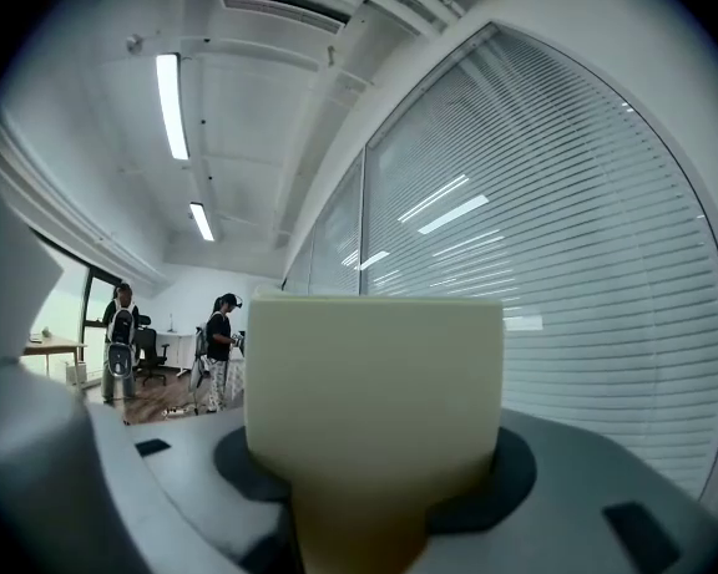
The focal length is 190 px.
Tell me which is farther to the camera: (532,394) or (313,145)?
(313,145)

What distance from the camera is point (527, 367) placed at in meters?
0.261

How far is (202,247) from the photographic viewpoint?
12.445 ft

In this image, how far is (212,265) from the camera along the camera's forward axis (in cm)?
380.6

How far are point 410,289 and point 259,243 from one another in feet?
15.523

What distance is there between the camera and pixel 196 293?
3.520 m

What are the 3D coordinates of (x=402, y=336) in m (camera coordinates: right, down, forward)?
(0.014, 0.016, 0.059)

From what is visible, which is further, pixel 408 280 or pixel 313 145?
pixel 313 145

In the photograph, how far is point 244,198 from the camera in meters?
3.135

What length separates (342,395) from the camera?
55mm

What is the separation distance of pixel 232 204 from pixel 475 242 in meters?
4.244

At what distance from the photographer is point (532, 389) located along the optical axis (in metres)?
0.241

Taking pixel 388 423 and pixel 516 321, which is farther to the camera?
pixel 516 321

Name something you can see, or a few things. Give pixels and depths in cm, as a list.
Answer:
- cream slab (375, 390): 5.6 cm

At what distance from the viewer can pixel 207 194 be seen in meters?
2.719

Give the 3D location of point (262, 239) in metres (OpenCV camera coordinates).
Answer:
(-2.394, -1.186, 4.377)

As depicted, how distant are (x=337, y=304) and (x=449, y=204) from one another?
58.3cm

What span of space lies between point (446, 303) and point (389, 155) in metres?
1.105
